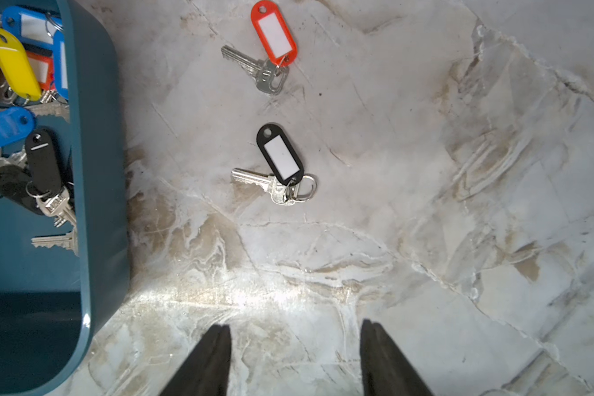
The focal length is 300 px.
Which one's closer to the fingers, the red-tagged key located at (265, 17) or the yellow tag located at (9, 52)? -> The red-tagged key is the nearer one.
left or right for the blue tag located at (6, 127) -> For the blue tag located at (6, 127), it's left.
As seen by the hand camera, should the hand move up or down to line up on the blue tag located at (6, 127)? -> Head up to aim at the blue tag located at (6, 127).
How far is the blue tag located at (6, 127) in front of your fingers, counting only the gripper's forward direction? (in centimetres) -> Something like 14.7 cm.
